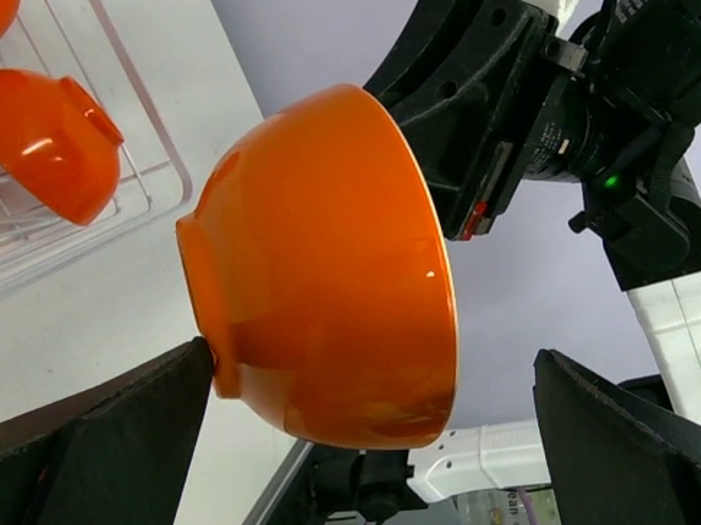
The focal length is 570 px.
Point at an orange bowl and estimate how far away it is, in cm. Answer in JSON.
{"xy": [313, 251], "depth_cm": 13.1}
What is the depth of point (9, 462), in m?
0.07
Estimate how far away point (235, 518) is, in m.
0.55
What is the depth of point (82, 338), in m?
0.45
